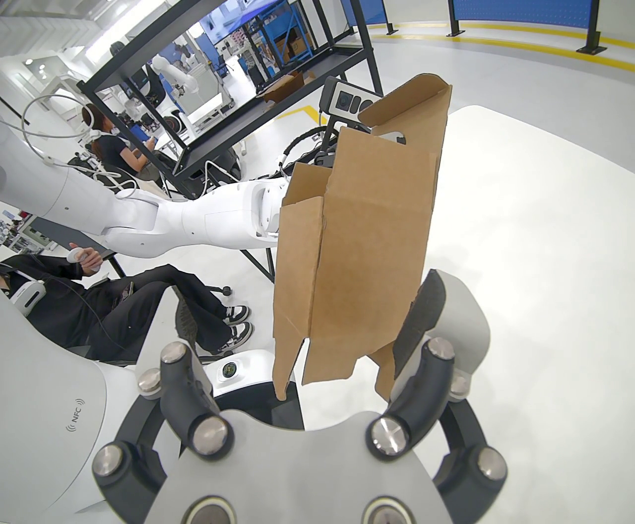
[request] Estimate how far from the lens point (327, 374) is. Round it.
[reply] Around 6 inches.
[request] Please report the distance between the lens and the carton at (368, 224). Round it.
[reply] Around 5 inches.
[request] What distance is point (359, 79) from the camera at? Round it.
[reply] Around 94 inches.
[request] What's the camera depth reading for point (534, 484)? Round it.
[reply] Around 8 inches.
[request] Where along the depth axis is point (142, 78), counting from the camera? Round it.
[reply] Around 58 inches.
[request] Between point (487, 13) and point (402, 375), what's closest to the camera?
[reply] Point (402, 375).
